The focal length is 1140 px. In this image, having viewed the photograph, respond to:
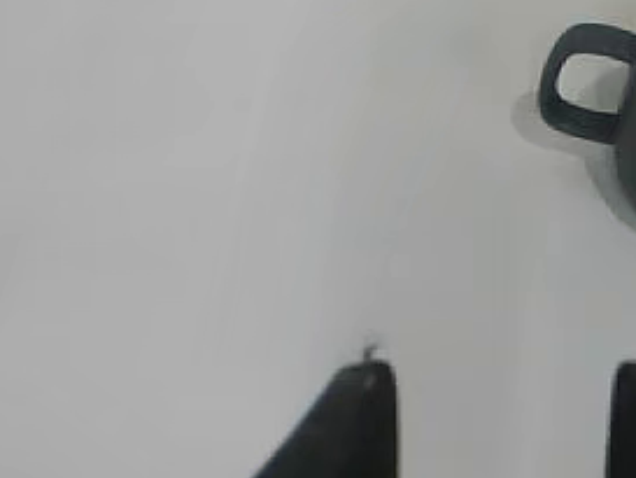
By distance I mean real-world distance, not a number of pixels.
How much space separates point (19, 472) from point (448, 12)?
26.9cm

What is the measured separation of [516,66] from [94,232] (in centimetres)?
19.1

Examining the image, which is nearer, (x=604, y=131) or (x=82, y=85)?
(x=604, y=131)

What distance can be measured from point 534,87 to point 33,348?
0.227 meters

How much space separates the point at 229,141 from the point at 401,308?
0.373 feet

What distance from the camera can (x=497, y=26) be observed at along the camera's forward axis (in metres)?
0.517

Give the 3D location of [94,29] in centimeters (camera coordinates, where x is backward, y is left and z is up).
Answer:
(-54.1, 10.2, 9.7)

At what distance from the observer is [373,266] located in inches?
17.23

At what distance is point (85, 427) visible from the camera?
1.340 ft

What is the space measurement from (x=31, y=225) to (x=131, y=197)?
3.8cm

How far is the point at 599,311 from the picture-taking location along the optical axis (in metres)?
0.413

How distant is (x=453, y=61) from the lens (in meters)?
0.505

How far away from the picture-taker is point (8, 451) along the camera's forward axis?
407 millimetres

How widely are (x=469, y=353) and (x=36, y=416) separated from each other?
0.149 meters

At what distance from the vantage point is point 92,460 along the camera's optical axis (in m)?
0.401

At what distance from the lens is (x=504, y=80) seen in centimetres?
49.5

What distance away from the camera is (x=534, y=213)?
0.445 meters

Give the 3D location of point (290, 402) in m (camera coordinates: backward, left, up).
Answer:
(-0.405, 0.009, -0.056)

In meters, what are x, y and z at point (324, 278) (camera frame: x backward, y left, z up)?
(-0.436, -0.003, -0.015)
